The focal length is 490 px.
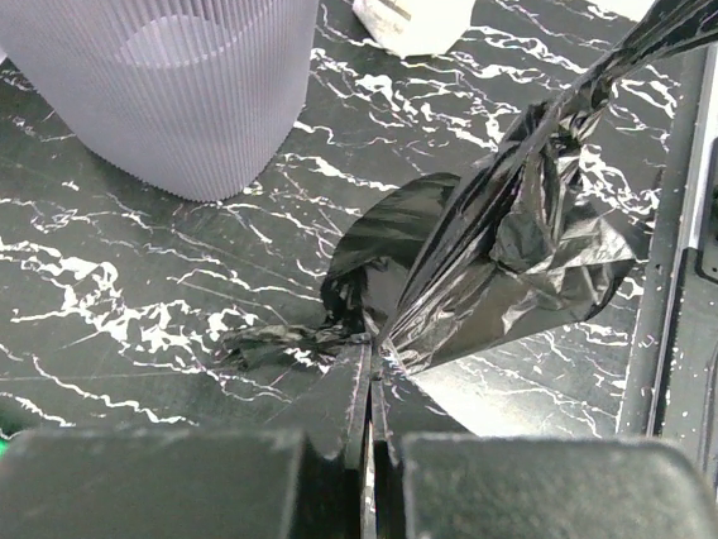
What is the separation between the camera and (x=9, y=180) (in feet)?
1.555

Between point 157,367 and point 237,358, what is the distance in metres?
0.068

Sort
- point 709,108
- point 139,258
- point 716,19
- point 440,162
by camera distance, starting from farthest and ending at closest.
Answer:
point 709,108 > point 440,162 > point 139,258 > point 716,19

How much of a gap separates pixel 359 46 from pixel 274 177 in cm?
20.0

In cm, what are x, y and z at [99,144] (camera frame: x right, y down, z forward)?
(-23.4, -11.2, 45.4)

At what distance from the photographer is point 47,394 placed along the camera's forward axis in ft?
1.356

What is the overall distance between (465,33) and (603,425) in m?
0.473

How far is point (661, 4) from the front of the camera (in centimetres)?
20.9

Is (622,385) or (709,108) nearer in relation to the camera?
(622,385)

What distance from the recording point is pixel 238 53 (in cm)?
32.6

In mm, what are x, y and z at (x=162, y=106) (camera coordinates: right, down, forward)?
(-132, -109, 337)

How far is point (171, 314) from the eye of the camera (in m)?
0.447

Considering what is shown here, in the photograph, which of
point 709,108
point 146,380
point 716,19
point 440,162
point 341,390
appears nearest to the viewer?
point 341,390

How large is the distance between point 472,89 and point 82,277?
1.496 ft

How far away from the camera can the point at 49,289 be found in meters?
0.443

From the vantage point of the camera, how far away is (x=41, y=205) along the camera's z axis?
46.9 cm

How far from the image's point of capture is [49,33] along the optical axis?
30.1 cm

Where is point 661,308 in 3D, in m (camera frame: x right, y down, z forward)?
(0.327, 0.042, 0.516)

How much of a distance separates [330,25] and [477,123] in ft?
0.677

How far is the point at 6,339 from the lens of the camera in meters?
0.425

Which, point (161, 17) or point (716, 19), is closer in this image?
point (716, 19)

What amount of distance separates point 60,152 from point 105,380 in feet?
0.759

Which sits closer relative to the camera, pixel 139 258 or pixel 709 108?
pixel 139 258
